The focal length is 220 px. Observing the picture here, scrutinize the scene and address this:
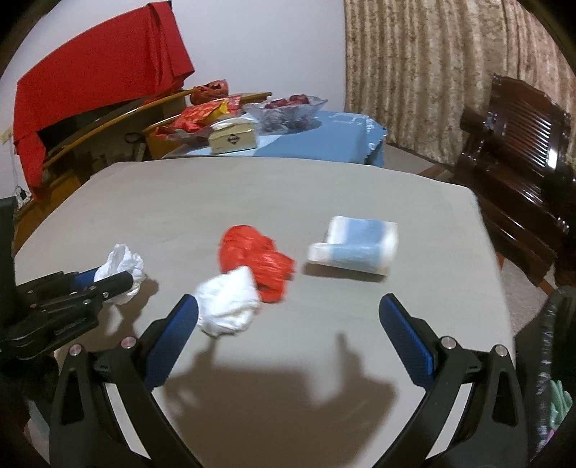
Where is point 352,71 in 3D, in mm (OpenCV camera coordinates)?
(669, -1740, 1777)

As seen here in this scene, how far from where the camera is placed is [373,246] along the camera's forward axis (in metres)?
0.178

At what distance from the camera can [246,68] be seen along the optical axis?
133.8 centimetres

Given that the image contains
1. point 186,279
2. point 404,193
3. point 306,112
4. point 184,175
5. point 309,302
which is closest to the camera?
point 309,302

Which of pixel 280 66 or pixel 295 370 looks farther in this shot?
pixel 280 66

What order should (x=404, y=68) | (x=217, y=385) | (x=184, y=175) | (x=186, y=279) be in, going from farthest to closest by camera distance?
(x=404, y=68) → (x=184, y=175) → (x=186, y=279) → (x=217, y=385)

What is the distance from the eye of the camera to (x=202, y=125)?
553 millimetres

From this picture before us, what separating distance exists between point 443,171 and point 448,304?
181.3 cm

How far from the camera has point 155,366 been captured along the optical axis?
0.061m

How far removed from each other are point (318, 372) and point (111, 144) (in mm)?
1670

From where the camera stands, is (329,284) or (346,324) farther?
(329,284)

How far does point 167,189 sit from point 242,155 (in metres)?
0.189

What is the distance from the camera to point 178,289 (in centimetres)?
21.1

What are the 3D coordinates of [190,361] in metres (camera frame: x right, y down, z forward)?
(-0.084, 0.106, 0.151)

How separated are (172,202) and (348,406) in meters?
0.390

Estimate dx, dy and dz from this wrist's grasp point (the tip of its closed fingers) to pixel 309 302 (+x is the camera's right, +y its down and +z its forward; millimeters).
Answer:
(17, 23, 62)

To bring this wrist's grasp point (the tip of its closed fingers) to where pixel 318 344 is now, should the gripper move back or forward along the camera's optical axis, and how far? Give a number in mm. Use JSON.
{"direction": "forward", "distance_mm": 31}

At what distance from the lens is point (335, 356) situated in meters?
0.151

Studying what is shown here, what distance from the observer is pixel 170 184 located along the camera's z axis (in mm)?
417

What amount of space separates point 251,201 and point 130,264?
19.8 centimetres

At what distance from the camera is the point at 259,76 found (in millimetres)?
1442

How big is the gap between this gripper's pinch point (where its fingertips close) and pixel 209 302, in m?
0.063

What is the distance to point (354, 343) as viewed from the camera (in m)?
0.157

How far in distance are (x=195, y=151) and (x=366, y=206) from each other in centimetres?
49.2

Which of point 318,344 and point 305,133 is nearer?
point 318,344

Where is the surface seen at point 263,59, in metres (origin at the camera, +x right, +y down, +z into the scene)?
(-0.210, -1.439, 1.361)

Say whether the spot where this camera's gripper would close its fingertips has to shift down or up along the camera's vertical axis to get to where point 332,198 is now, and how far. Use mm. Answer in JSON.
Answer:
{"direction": "up", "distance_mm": 91}
